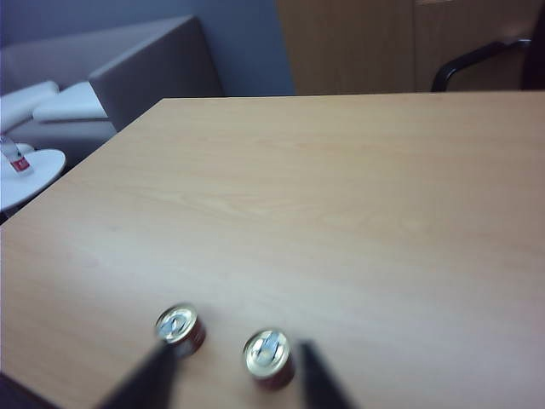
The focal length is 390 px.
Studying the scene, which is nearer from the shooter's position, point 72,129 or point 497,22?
point 497,22

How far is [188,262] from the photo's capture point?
0.629 metres

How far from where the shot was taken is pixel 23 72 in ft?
10.821

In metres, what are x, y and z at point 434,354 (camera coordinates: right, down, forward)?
(0.173, 0.166, 0.428)

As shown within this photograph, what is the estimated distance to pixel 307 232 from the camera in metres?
0.622

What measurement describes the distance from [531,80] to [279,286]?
3.780 feet

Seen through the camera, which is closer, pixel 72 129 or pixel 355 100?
pixel 355 100

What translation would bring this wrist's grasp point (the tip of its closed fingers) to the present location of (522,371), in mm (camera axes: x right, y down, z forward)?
(258, 133, 298)

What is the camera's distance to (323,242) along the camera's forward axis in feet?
1.960

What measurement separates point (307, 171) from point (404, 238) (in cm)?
25.4

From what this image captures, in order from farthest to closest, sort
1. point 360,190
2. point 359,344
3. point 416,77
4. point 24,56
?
point 24,56 > point 416,77 > point 360,190 > point 359,344

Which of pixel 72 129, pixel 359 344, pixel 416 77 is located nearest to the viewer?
pixel 359 344

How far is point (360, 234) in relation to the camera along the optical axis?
0.592 m

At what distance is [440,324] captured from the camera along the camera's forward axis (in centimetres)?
45.3

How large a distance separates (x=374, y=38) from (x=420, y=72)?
22.9cm

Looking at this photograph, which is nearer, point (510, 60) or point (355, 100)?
point (355, 100)

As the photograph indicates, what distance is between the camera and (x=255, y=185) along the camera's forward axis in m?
0.758

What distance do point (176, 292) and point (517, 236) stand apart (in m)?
0.487

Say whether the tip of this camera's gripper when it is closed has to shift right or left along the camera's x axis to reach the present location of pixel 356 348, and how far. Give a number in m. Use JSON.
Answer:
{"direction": "right", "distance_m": 0.101}

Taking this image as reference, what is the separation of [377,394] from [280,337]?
117 mm

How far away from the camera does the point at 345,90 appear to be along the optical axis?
1.750 m

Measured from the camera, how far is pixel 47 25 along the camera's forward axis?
313.3 centimetres

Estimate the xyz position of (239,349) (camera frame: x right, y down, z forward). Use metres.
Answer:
(-0.047, 0.183, 0.486)

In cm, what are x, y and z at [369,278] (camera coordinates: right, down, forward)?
(12.5, 10.2, 52.6)

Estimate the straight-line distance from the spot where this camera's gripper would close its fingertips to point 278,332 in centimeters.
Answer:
37.2

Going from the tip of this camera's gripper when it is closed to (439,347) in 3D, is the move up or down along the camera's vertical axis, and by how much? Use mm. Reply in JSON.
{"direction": "down", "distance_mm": 122}

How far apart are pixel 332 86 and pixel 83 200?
48.97 inches
